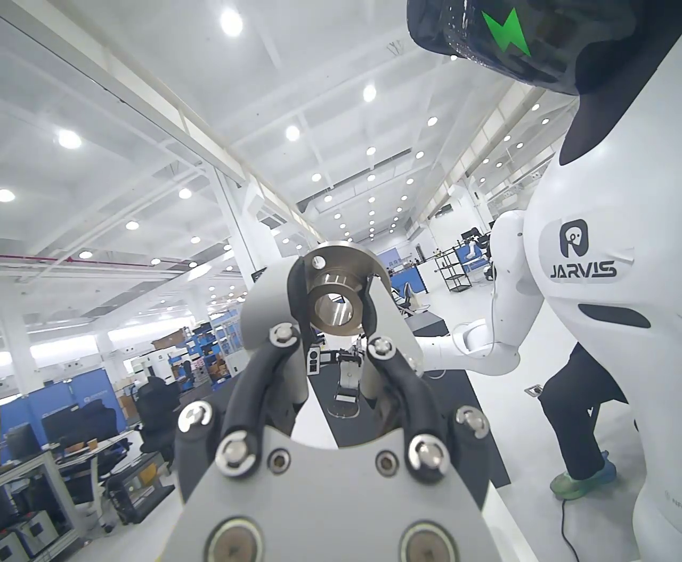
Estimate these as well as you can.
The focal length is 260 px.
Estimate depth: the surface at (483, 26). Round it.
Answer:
roughly 23 centimetres
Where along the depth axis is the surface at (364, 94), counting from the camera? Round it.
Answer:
roughly 414 centimetres
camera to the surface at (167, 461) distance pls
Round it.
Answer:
roughly 306 centimetres
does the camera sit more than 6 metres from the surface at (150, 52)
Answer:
no
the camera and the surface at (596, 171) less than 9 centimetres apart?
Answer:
no
